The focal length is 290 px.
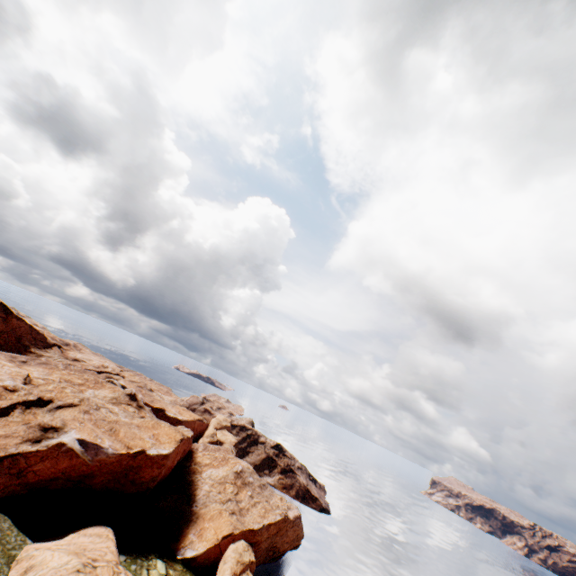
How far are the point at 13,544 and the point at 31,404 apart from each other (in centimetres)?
1799

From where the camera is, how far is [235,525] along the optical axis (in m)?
41.2

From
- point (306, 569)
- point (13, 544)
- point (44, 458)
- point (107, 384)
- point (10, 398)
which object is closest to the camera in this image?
point (13, 544)

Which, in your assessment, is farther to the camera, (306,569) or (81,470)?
(306,569)

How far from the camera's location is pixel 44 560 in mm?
21953

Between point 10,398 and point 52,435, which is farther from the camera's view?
point 10,398

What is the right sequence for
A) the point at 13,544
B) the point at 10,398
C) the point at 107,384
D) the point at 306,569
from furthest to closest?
the point at 107,384 > the point at 306,569 > the point at 10,398 > the point at 13,544

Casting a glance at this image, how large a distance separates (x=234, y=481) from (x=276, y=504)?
871cm

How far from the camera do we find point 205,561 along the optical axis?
37219 mm

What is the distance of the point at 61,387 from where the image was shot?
141 feet

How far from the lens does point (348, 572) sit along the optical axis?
54.3m

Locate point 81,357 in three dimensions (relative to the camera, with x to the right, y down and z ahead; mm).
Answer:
(-55627, 18785, 77562)

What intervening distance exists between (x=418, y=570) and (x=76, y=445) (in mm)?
83449

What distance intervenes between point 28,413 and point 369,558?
72.6 metres

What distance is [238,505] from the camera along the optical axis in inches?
1898

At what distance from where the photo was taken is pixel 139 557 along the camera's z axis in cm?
3184

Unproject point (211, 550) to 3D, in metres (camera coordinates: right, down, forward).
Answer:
(-10.08, 34.36, 37.72)

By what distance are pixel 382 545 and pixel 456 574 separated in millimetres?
23646

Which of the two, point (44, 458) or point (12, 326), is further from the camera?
point (12, 326)

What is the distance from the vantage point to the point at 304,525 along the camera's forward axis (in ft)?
214

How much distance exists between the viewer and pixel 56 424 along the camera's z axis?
3266 cm

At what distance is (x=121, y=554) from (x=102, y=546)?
6.87m

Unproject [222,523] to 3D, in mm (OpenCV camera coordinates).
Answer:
(-9438, 34041, 41656)
